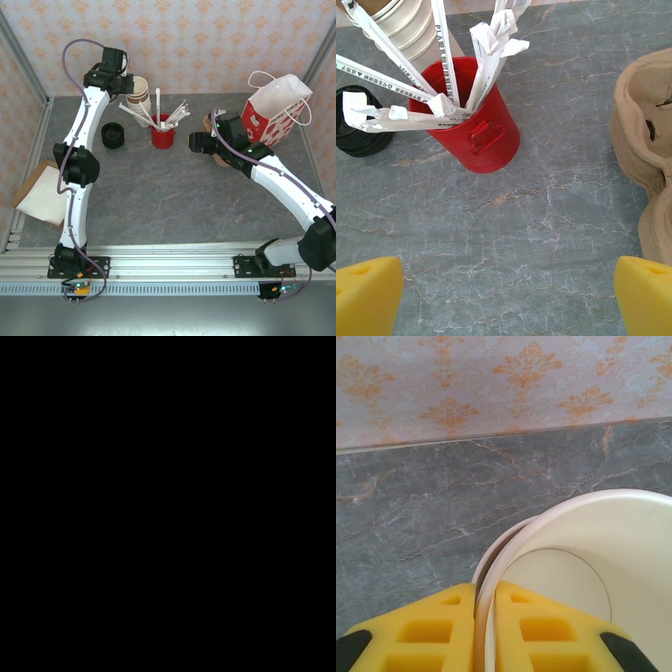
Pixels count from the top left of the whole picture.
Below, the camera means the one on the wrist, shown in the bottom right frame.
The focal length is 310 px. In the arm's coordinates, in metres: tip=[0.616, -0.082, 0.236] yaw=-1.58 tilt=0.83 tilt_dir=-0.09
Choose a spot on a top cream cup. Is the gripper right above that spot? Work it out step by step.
Top cream cup: at (644, 552)
Where the gripper would land: (484, 597)
Gap right in the image ≈ 0.059 m
Gap up in the image ≈ 0.016 m
Image right, in the arm's axes = (cos(yaw), sin(yaw)) = (cos(-1.58), sin(-1.58)) = (-0.009, -1.000)
Image up, in the arm's axes = (-sin(yaw), cos(yaw)) = (1.000, -0.009)
Move = gap right × image right + gap up × image up = 0.059 × (-0.009, -1.000) + 0.016 × (1.000, -0.009) = (0.015, -0.059) m
Goal = tip + move = (0.616, -0.082) + (0.015, -0.059) = (0.631, -0.141) m
Length of the move = √(0.015² + (-0.059)²) = 0.061 m
Lined up (within 0.02 m)? 0.061 ≥ 0.02, so no
